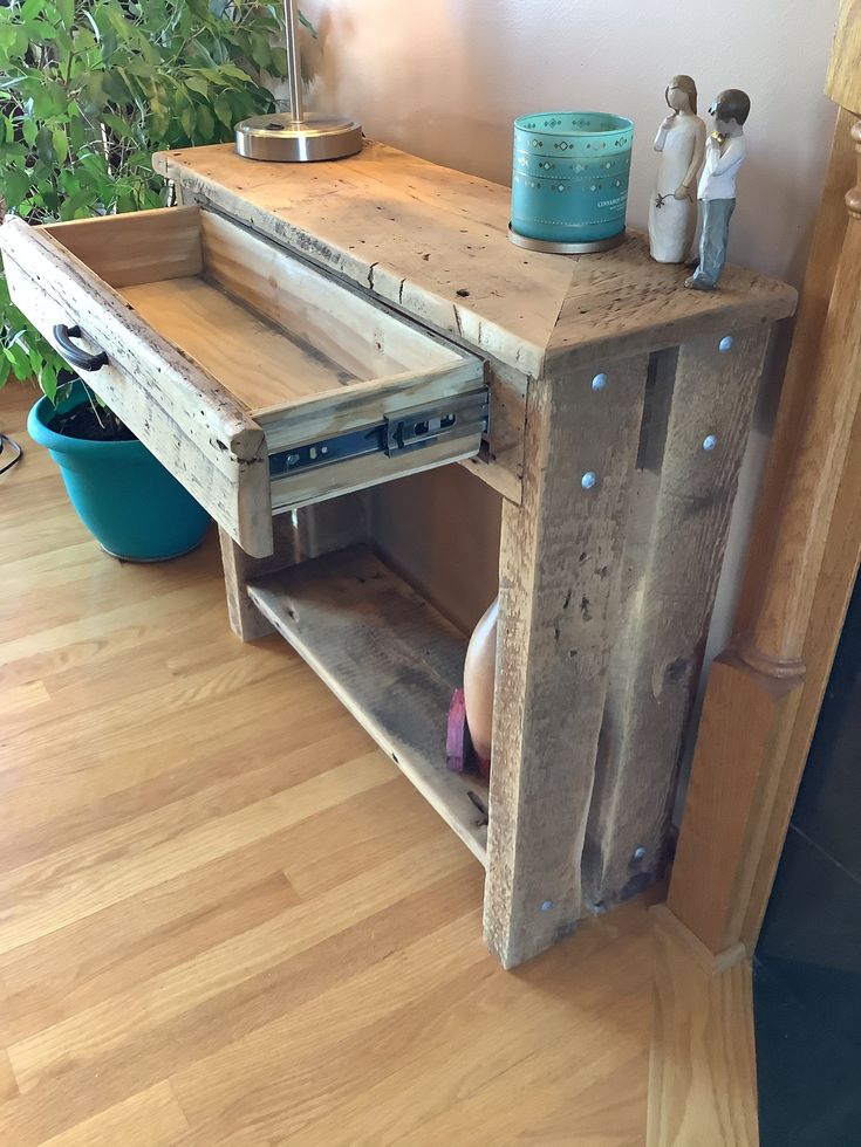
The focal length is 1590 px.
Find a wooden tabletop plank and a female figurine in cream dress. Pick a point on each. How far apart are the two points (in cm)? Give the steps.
Wooden tabletop plank: at (467, 258), depth ~ 176.0 cm
Female figurine in cream dress: at (677, 174), depth ~ 166.0 cm
Offset across the image ~ 22.7 cm
Depth offset = 176.0 - 166.0 = 10.0 cm
Distance = sqrt(offset across the image**2 + depth offset**2) = sqrt(22.7**2 + 10.0**2) = 24.8 cm
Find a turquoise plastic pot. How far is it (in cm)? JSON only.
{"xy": [121, 490], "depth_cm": 271.9}
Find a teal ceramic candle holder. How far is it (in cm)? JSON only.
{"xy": [571, 180], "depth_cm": 170.5}
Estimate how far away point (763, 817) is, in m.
1.886
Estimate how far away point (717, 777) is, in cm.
190.3
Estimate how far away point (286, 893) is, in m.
2.139
